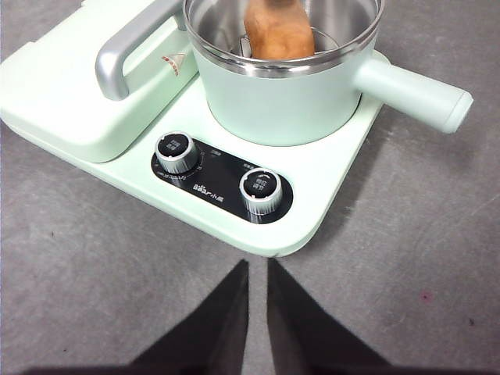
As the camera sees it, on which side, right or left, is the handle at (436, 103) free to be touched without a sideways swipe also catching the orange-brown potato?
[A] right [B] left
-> [A] right
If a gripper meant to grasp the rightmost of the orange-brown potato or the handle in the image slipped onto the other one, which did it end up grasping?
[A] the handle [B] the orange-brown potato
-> [B] the orange-brown potato
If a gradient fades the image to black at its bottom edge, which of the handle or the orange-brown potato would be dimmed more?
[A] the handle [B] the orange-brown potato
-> [A] the handle
